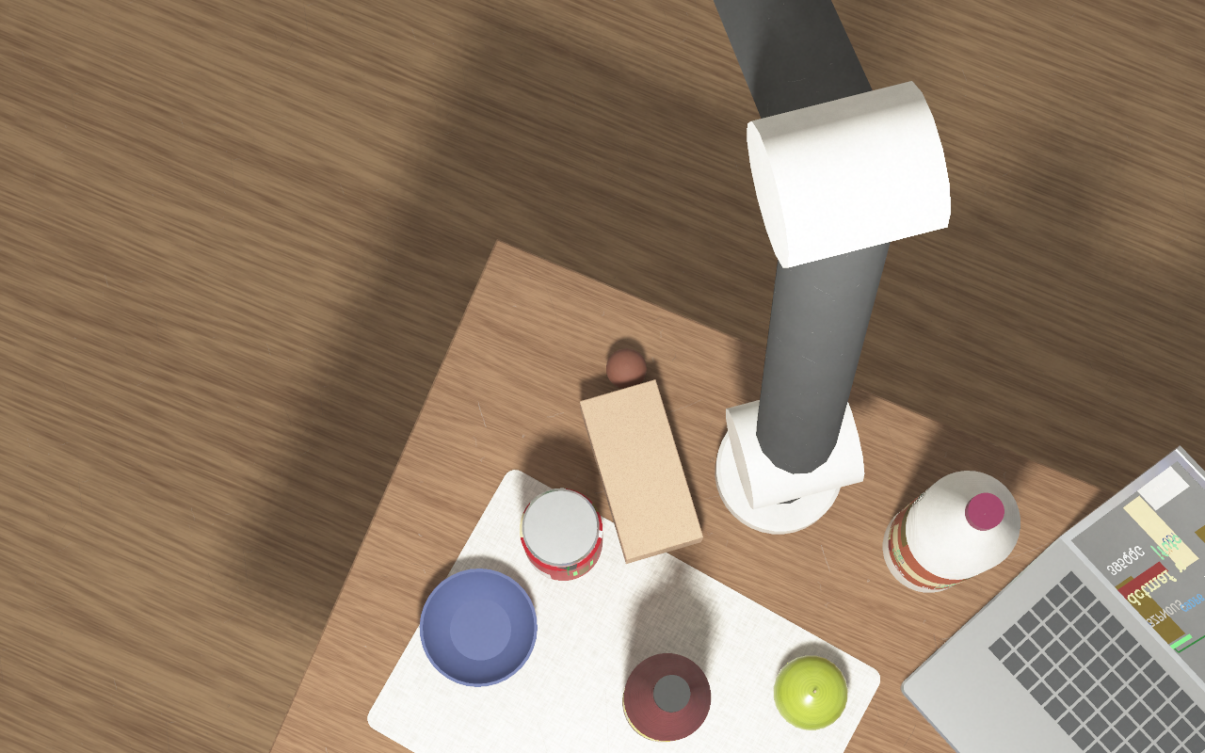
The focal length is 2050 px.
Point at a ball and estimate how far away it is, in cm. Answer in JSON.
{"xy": [626, 368], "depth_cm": 199.1}
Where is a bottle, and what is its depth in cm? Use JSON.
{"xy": [666, 697], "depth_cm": 167.5}
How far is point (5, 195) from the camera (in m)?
2.873
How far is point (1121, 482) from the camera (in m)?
2.800
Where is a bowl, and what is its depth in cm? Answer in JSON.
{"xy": [478, 628], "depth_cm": 198.0}
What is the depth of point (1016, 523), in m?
1.759
